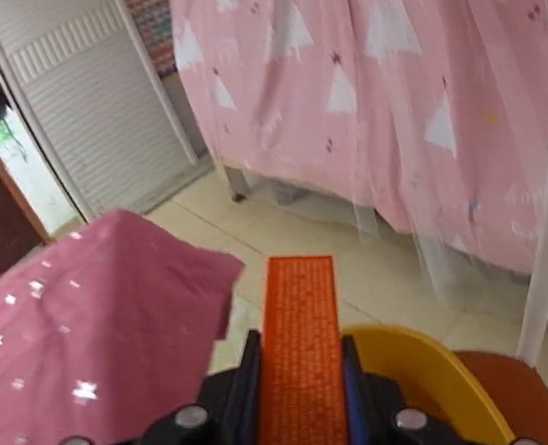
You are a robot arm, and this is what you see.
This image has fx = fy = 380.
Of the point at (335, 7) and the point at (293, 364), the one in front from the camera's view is the point at (293, 364).
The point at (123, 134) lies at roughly 2.051 meters from the camera.
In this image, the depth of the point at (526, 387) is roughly 0.345 meters.
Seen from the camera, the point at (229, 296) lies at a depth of 0.410 meters.
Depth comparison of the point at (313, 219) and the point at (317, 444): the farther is the point at (313, 219).
